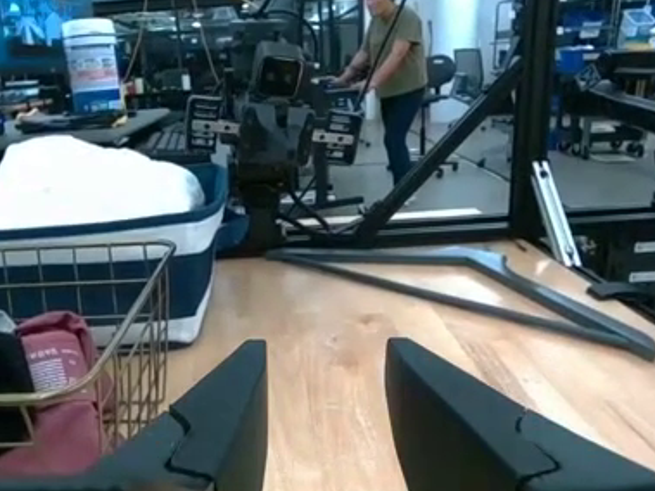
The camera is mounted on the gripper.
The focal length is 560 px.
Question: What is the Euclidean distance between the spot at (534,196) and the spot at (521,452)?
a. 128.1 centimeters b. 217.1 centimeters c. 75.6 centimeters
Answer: c

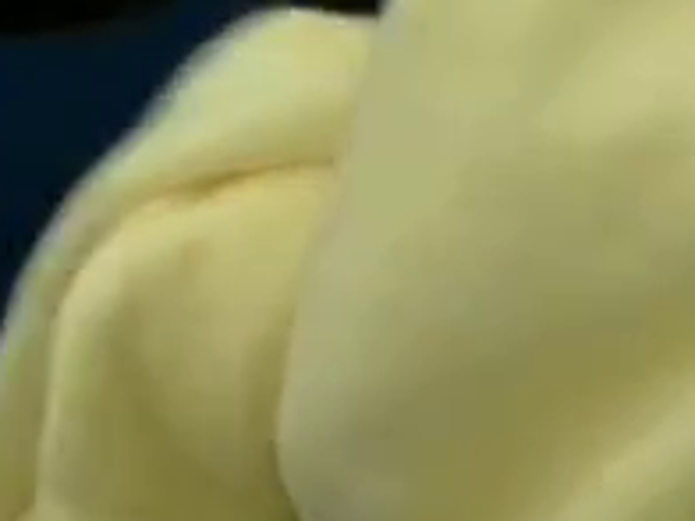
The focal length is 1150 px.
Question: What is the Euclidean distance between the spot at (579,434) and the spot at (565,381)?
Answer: 0.3 centimeters.

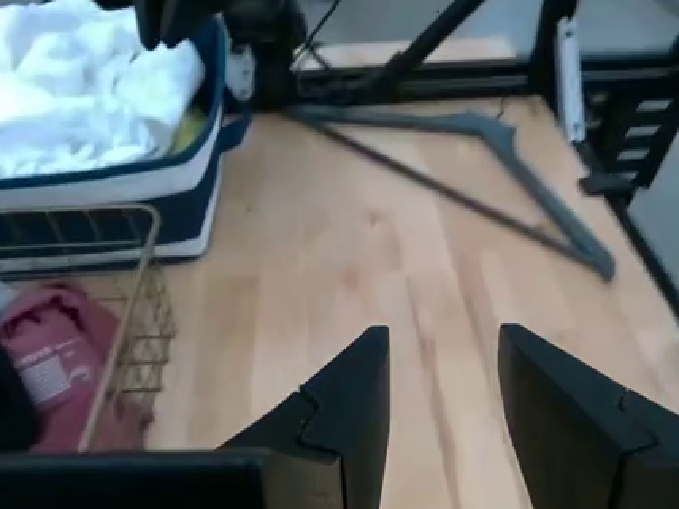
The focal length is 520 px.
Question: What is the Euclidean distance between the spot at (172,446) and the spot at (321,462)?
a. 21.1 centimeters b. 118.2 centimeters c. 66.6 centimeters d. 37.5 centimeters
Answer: d

